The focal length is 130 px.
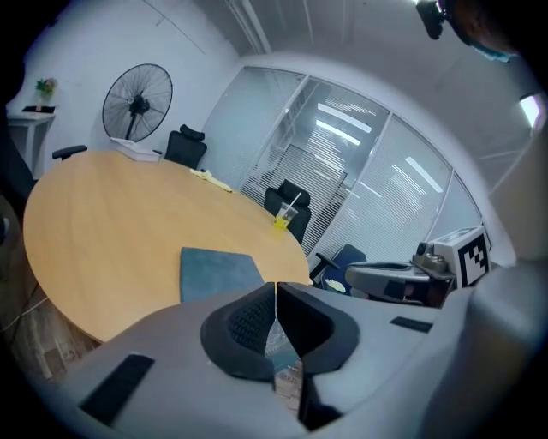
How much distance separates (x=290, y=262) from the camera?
0.40 m

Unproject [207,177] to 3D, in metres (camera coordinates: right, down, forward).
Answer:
(-0.414, -0.259, 0.733)

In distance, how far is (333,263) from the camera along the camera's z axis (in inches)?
36.50

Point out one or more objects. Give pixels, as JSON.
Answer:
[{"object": "blue-grey notebook", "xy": [218, 273]}]

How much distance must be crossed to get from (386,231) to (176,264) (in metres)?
1.64

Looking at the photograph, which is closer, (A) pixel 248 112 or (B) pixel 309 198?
(B) pixel 309 198

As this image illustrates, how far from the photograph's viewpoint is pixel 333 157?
48.06 inches

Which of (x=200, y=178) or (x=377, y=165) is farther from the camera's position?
(x=377, y=165)

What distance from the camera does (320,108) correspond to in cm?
117.2

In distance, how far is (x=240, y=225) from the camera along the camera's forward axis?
0.45 metres

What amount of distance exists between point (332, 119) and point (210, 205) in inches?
61.14

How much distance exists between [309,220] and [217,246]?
3.951 feet

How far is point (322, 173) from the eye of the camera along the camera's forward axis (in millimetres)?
1274

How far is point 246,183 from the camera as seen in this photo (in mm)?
1505

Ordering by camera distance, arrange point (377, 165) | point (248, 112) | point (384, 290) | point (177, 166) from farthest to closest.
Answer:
point (248, 112) > point (377, 165) > point (177, 166) > point (384, 290)

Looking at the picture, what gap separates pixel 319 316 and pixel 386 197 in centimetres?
155.1

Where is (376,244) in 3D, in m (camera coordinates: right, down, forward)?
(1.087, 0.279, 1.151)

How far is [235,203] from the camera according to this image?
2.087 feet
